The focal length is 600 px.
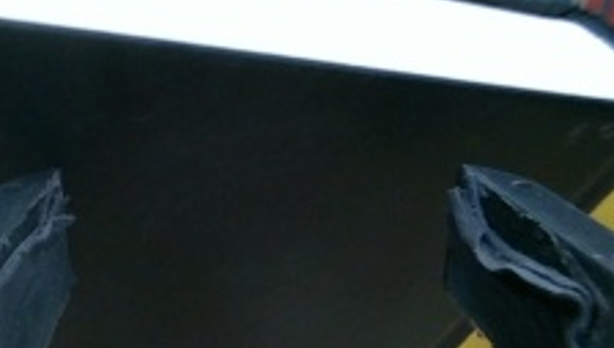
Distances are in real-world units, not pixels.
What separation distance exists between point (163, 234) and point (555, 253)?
0.077m

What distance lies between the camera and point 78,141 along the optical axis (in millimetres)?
91

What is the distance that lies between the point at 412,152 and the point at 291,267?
0.040 metres

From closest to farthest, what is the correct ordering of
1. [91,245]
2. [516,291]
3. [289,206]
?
1. [516,291]
2. [91,245]
3. [289,206]

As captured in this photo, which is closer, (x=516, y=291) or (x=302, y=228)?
(x=516, y=291)

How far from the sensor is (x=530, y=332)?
0.269 feet

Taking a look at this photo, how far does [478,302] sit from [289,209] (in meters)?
0.050

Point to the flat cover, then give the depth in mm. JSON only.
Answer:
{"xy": [259, 174], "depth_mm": 123}

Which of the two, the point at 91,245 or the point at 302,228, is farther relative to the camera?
the point at 302,228

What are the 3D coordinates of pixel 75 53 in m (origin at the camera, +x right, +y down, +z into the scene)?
(-0.039, -0.020, 0.096)

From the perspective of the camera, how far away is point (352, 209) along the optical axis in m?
0.136

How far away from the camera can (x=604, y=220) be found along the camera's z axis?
0.829ft

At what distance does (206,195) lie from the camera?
124 mm

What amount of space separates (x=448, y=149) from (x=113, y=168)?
0.226ft

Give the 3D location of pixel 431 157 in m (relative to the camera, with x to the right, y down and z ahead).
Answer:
(0.025, -0.003, 0.129)

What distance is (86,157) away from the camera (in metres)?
0.094

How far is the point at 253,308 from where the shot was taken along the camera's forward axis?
15.2 centimetres

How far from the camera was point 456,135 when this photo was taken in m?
0.129
